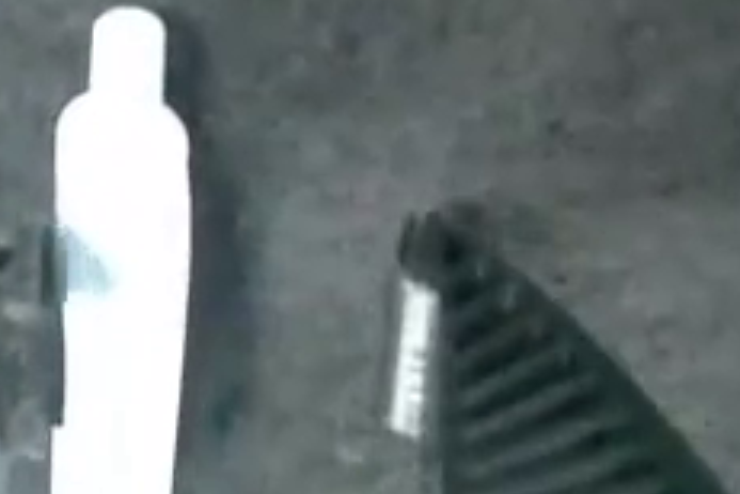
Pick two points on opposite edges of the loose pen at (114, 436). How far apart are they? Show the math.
True size ≈ 1.2 cm
Edges: (52, 435), (177, 438)
Apparent size = √((177 − 52)² + (438 − 435)²) = 125 px
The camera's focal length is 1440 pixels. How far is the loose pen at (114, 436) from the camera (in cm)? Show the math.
Distance from the camera = focal length × true size ÷ apparent size = 1440 × 1.2 ÷ 125 = 13.8 cm
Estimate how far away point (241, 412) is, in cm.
14.3
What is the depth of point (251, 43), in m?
0.119
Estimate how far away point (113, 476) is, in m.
0.139
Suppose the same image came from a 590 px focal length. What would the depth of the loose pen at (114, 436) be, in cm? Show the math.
Distance from the camera = focal length × true size ÷ apparent size = 590 × 1.2 ÷ 125 = 5.7 cm
